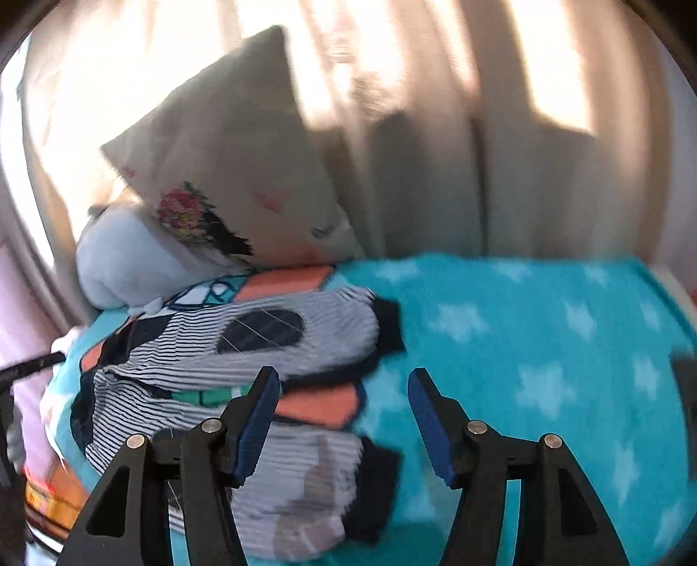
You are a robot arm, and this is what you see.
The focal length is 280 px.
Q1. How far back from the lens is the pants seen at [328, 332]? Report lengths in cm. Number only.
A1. 26

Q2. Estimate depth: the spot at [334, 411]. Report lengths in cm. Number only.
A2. 20

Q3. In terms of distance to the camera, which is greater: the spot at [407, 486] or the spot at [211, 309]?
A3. spot at [211, 309]

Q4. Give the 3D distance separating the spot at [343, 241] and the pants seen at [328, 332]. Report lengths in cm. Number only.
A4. 15

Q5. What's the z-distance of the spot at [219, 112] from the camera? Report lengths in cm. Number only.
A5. 21

